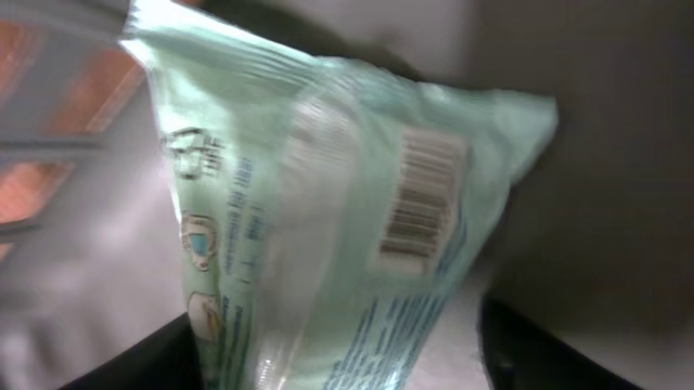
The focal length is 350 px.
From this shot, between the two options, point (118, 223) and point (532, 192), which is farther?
point (118, 223)

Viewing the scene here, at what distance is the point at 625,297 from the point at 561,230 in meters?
0.023

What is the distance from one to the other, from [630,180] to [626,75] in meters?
0.023

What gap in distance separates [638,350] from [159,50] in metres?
0.133

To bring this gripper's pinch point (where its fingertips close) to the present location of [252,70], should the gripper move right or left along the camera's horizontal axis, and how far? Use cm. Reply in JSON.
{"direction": "left", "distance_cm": 2.1}

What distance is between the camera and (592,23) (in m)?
0.074

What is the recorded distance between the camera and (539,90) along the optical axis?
0.079 meters

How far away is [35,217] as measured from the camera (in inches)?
3.83

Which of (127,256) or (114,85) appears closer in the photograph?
(114,85)

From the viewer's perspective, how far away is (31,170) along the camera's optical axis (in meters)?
0.082

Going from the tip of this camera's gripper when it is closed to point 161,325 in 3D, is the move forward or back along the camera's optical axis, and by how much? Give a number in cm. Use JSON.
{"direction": "forward", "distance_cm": 2.4}

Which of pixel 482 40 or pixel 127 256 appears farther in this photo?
pixel 127 256

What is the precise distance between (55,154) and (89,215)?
0.096 feet

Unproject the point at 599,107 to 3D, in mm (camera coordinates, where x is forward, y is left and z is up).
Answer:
(77, -55, 20)

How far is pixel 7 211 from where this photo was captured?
3.46 inches

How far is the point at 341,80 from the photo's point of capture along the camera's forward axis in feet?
0.259

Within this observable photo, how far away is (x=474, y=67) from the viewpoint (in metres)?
0.080

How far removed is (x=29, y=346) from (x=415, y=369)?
14.4cm

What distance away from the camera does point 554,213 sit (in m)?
0.083

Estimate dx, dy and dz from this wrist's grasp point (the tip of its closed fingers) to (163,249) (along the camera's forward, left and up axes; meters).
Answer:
(0.016, 0.058, 0.016)

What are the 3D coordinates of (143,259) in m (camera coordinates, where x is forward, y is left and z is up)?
(0.114, 0.067, -0.021)

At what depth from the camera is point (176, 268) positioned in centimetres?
11.2

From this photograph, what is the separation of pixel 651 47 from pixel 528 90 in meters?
0.024

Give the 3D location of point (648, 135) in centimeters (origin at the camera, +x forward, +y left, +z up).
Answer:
(7.6, -6.6, 1.3)

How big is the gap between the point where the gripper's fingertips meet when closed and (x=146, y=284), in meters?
0.070
